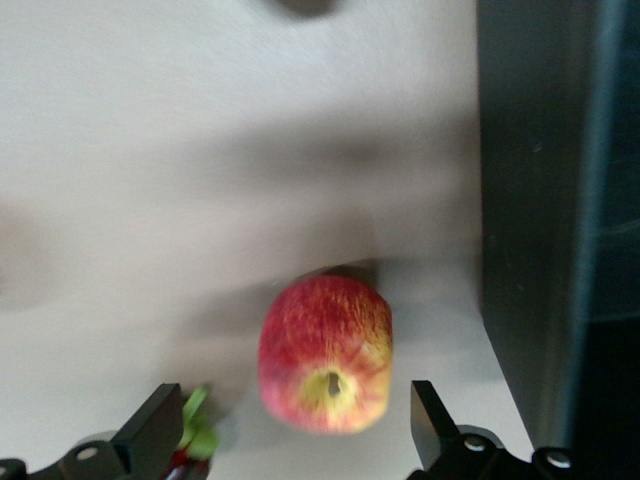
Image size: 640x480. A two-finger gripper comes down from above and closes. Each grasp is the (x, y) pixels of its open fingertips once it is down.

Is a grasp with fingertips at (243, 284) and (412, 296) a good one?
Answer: No

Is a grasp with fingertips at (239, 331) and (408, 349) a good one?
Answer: Yes

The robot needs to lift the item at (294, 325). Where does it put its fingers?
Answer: [[240, 338], [410, 342]]

